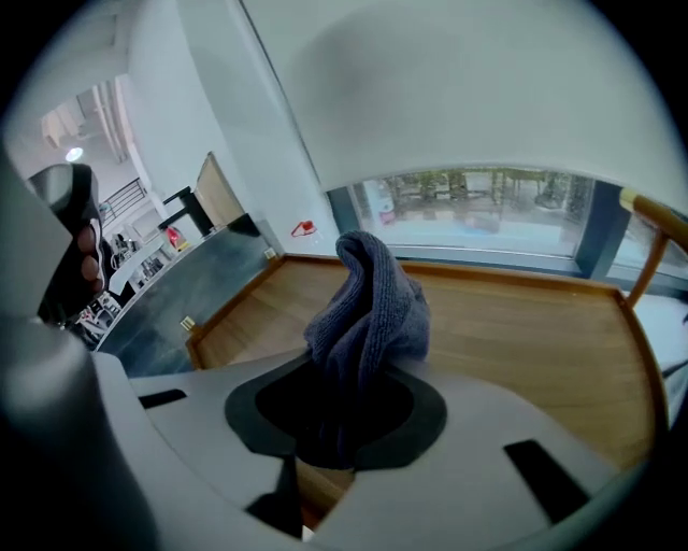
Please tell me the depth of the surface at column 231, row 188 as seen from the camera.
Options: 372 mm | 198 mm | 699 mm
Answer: 372 mm
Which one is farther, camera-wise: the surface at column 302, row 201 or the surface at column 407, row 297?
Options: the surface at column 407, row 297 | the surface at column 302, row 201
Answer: the surface at column 302, row 201
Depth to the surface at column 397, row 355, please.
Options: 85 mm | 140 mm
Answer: 85 mm
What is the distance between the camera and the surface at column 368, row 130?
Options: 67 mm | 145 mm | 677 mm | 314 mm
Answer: 314 mm
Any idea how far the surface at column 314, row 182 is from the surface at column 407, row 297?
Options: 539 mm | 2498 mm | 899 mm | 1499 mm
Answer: 539 mm
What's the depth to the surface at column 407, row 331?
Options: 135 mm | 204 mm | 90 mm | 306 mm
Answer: 90 mm
